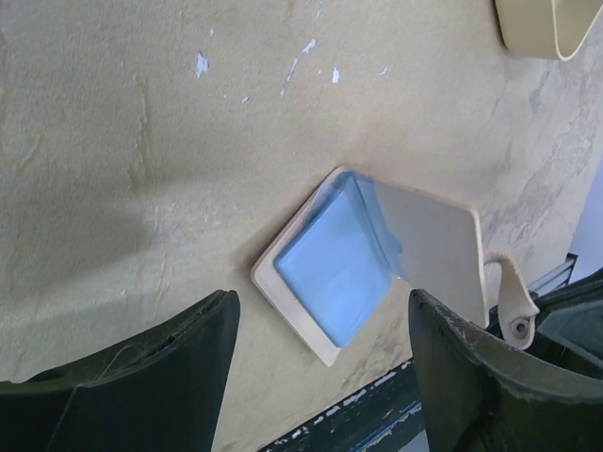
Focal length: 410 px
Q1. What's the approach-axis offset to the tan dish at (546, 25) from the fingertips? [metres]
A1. approx. 0.193 metres

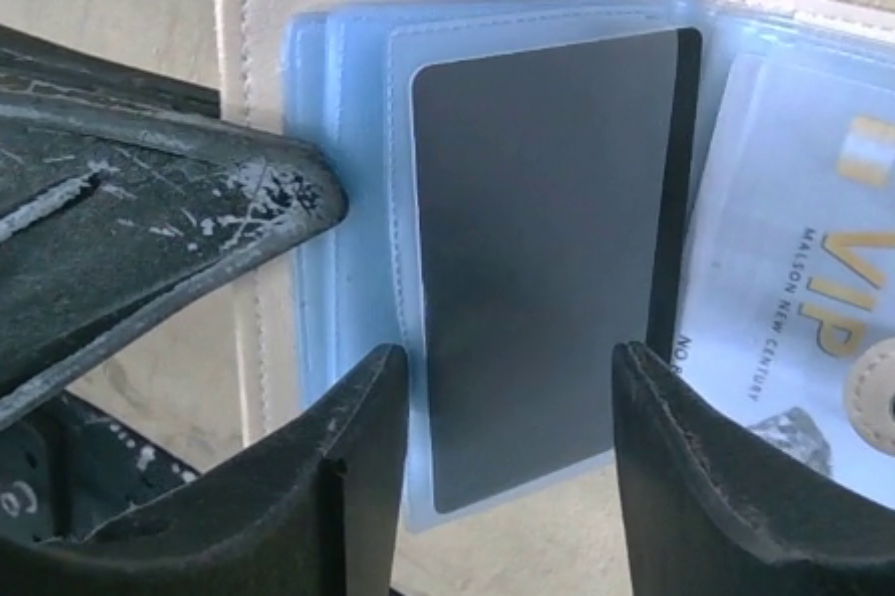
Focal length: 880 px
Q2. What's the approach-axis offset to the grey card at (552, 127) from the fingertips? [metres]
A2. approx. 0.025 metres

